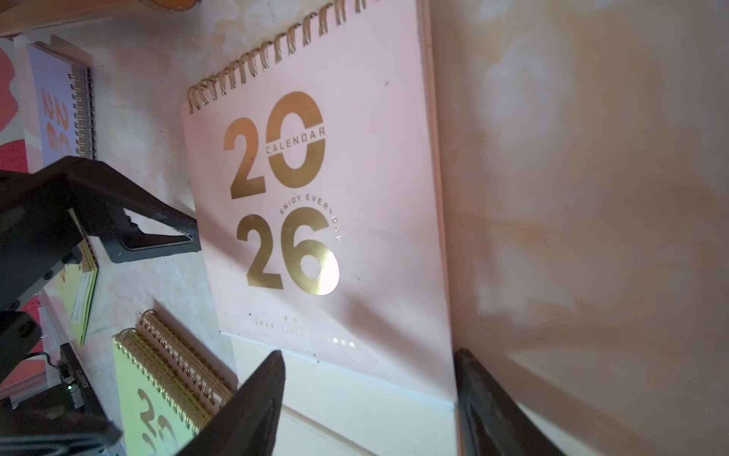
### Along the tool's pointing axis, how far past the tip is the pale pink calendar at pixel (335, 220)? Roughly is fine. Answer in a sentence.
It's 32 millimetres.

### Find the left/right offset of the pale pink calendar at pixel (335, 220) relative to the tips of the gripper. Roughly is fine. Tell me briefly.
Should be 14 millimetres left.

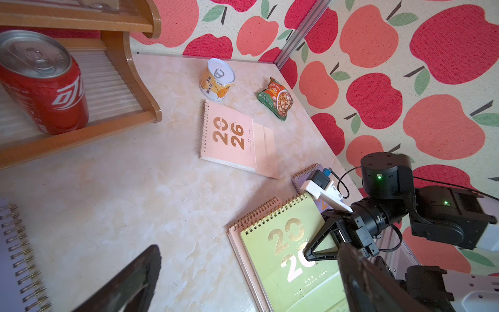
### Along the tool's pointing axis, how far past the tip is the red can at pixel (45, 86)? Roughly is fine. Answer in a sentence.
It's 125 millimetres.

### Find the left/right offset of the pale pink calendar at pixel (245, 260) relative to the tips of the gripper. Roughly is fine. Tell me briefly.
Should be 2 millimetres left.

